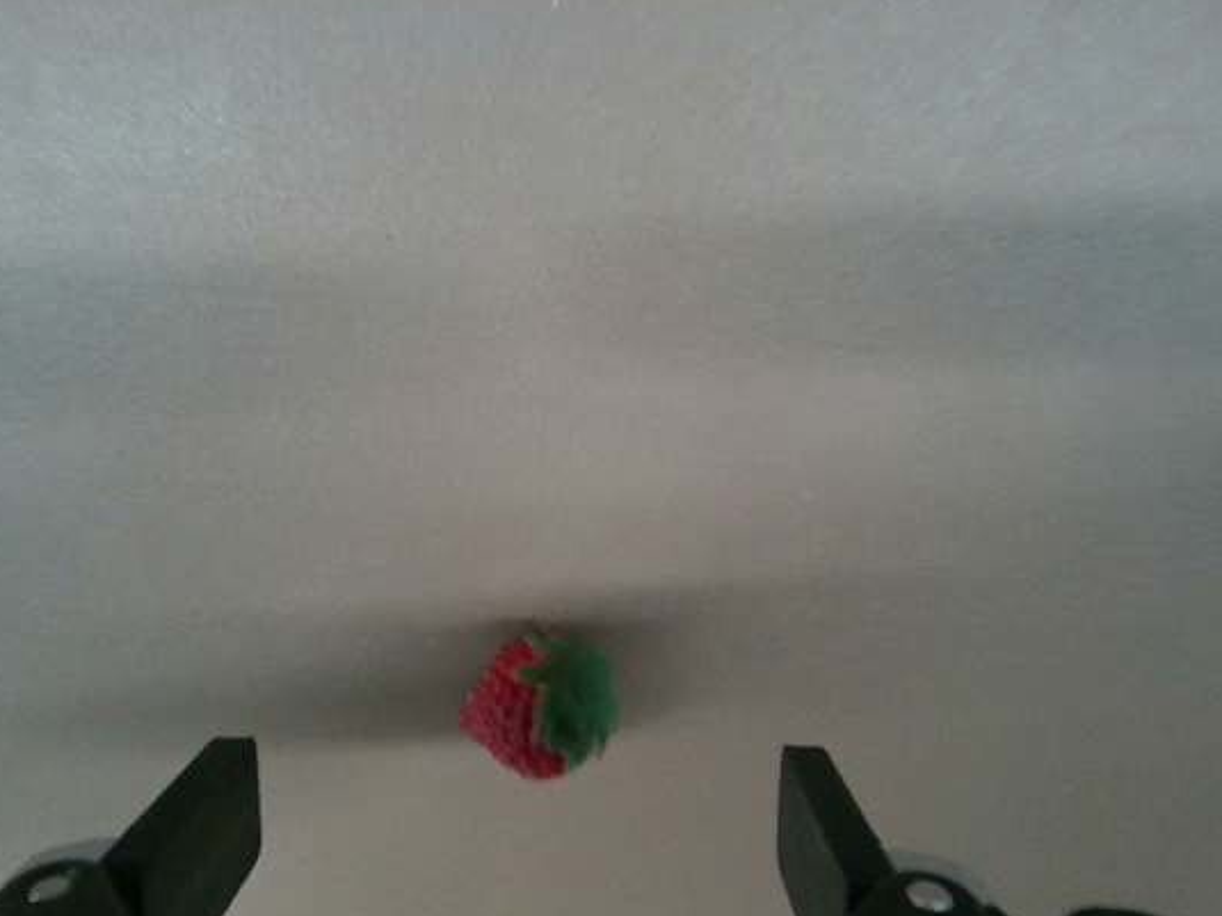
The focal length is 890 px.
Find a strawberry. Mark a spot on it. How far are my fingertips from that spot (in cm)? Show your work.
Where the fingertips would meet: at (520, 794), depth ≈ 16.4 cm
Strawberry: at (540, 706), depth ≈ 18.9 cm
Forward = object depth - fingertip depth = 18.9 - 16.4 = 2.5 cm
Right of the fingertips ≈ 0.3 cm
Down from the fingertips ≈ -1.0 cm
Total distance = √(forward² + right² + down²) = √(2.5² + 0.3² + (-1.0)²) = 2.7 cm
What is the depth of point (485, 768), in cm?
21.9
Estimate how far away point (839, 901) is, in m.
0.116
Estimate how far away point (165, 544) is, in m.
0.203
